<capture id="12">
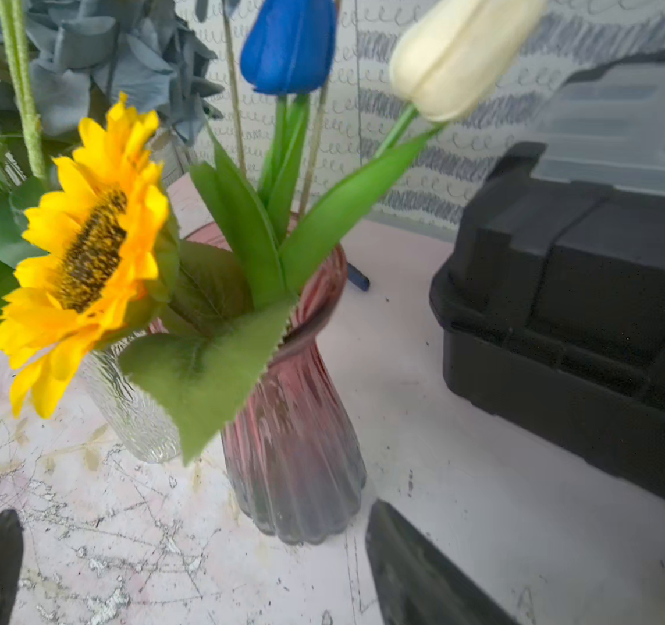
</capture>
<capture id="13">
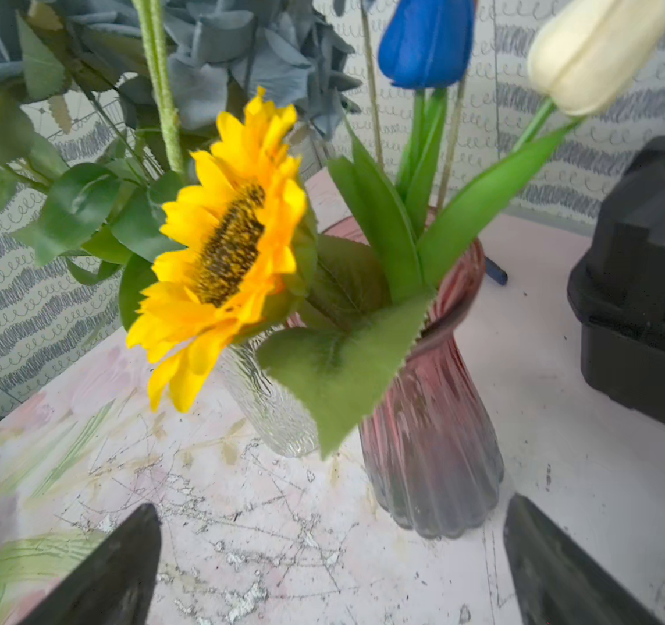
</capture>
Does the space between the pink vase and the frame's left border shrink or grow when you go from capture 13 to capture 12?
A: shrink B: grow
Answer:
A
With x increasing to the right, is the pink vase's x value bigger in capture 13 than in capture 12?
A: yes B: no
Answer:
A
